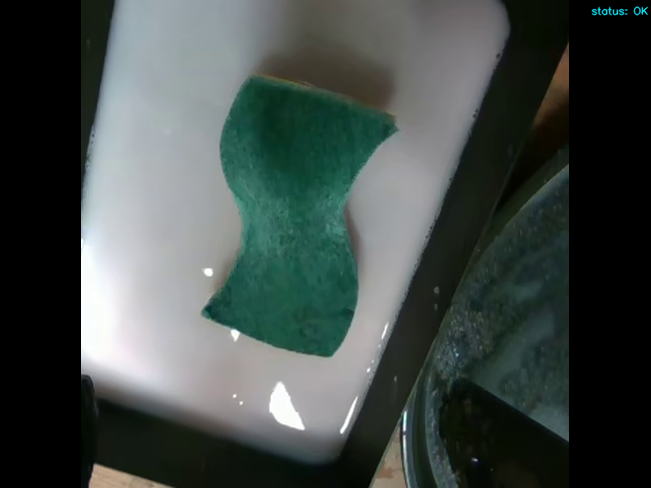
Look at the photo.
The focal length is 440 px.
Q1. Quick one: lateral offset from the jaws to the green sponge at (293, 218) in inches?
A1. right 0.4 in

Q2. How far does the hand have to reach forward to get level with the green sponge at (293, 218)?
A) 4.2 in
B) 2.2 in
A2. A) 4.2 in

